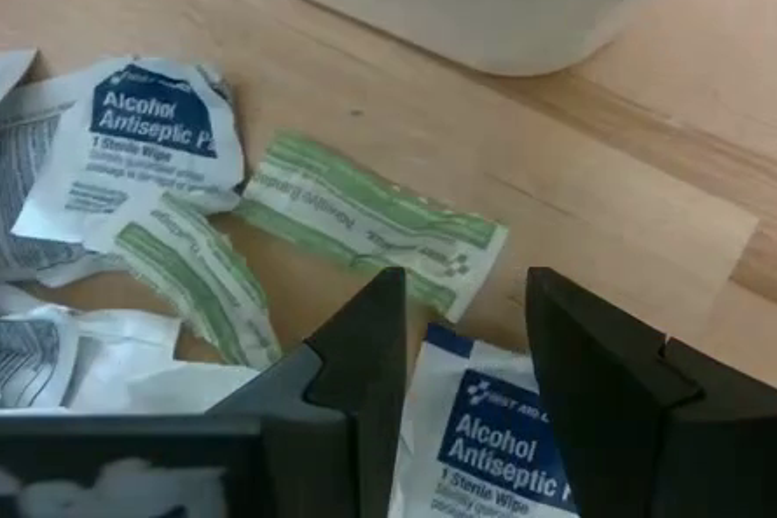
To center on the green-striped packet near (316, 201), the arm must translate left.
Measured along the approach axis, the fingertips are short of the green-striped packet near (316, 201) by 1.4 cm.
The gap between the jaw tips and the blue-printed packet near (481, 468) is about 3.3 cm.
